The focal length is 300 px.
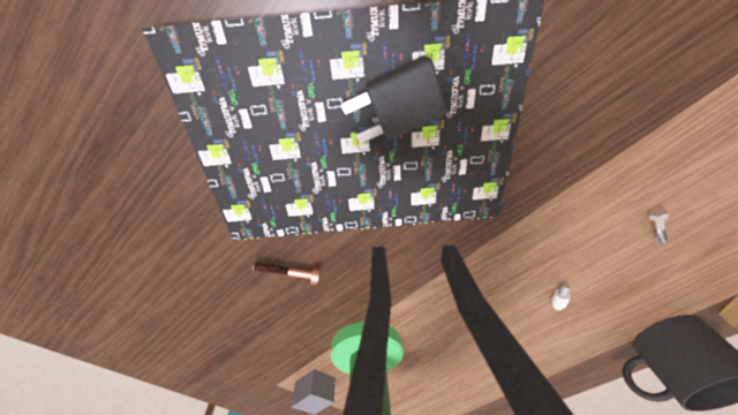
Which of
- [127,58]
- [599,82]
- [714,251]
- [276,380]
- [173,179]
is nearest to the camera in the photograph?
[127,58]

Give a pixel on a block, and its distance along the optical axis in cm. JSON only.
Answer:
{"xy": [314, 392], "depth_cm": 38.8}

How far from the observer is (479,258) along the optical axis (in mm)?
308

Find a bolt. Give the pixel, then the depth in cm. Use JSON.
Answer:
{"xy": [290, 271], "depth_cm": 28.7}

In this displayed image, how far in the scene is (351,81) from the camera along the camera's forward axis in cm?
19.1

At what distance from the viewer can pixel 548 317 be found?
14.61 inches

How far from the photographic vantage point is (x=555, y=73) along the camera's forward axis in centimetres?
21.0

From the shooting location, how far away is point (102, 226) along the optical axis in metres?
0.263

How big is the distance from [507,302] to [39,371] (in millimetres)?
2679

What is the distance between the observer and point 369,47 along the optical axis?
181 millimetres

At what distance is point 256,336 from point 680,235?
0.481m

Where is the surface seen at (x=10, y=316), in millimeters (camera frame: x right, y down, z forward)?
(-390, 119, 322)

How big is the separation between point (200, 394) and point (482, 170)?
0.498 metres

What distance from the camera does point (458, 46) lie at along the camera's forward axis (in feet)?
0.602

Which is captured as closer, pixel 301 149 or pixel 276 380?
pixel 301 149

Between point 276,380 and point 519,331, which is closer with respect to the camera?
point 519,331

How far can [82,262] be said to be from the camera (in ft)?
0.934

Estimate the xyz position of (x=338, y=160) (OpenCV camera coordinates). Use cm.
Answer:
(-2.3, -3.5, 22.2)

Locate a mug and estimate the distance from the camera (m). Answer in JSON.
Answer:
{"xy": [686, 363], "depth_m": 0.349}

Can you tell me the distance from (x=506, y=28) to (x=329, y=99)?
0.386ft

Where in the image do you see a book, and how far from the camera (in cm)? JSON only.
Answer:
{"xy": [300, 129], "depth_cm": 20.7}

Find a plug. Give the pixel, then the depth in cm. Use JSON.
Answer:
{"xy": [401, 99], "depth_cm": 17.9}
